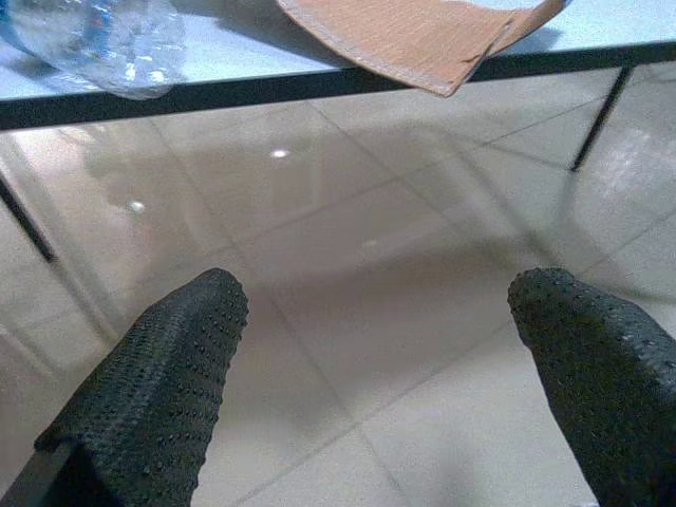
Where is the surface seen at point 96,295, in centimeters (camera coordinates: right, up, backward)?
(-50.1, -8.4, -86.9)

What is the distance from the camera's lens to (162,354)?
0.07 m

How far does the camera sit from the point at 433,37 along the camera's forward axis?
0.25m

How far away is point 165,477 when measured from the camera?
0.204ft

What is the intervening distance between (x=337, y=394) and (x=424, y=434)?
0.536 ft

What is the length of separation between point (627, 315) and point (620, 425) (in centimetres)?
1.7

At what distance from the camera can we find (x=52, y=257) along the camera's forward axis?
91.8cm

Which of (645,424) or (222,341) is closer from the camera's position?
(645,424)

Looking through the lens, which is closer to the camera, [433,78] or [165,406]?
[165,406]

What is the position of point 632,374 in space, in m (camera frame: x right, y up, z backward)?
(0.042, -0.018, -0.063)

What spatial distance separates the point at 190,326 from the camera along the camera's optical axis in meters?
0.07

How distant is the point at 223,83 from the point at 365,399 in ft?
2.17

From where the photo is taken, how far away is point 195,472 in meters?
0.07

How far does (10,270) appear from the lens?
0.89 m

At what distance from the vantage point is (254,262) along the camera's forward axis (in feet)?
3.07

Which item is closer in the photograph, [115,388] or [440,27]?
[115,388]

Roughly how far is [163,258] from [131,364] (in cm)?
93.9
